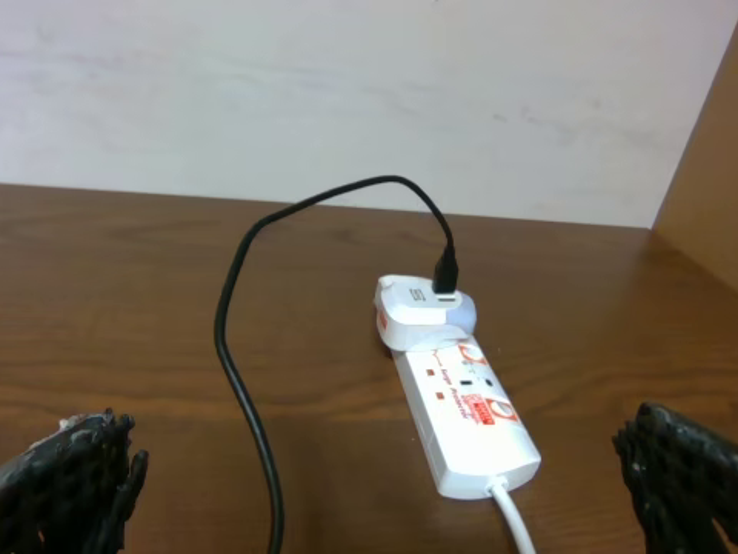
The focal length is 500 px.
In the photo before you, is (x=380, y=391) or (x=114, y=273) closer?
(x=380, y=391)

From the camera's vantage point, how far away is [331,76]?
554 millimetres

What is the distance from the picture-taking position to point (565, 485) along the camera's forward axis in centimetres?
30.6

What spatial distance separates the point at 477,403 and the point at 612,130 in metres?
0.492

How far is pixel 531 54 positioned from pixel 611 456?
45.4cm

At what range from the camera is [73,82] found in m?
0.512

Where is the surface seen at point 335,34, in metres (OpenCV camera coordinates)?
(-0.035, -0.261, 0.534)

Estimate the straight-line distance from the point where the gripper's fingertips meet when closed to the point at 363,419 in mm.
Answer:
242

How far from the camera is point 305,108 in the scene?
566mm

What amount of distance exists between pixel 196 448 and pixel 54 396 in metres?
0.100

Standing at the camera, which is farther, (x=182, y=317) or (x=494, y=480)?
(x=182, y=317)

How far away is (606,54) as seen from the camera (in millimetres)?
594

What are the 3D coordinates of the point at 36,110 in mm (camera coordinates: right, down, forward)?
(-352, -177, 519)

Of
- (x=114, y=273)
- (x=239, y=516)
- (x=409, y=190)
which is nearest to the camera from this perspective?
(x=239, y=516)

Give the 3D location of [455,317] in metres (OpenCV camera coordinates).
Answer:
(0.061, 0.029, 0.353)

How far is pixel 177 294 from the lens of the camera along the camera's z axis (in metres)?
0.418

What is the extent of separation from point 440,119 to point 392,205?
12.1 cm

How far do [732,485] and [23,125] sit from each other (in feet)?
2.126

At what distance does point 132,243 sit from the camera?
0.481 m

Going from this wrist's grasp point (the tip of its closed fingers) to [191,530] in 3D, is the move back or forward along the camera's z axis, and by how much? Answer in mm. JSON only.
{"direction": "forward", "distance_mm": 153}

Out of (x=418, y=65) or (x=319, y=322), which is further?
(x=418, y=65)

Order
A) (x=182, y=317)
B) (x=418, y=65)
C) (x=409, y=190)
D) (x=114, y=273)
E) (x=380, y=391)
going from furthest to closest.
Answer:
(x=409, y=190), (x=418, y=65), (x=114, y=273), (x=182, y=317), (x=380, y=391)

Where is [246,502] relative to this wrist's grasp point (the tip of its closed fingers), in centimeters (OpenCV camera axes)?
(-6.4, 8.6, 17.0)

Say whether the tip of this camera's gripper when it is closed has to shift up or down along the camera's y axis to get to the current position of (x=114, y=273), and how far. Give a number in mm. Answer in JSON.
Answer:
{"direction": "up", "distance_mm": 38}

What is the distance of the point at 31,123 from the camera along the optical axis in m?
0.525

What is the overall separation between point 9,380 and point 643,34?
0.714 meters

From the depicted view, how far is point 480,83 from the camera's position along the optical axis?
0.587 m
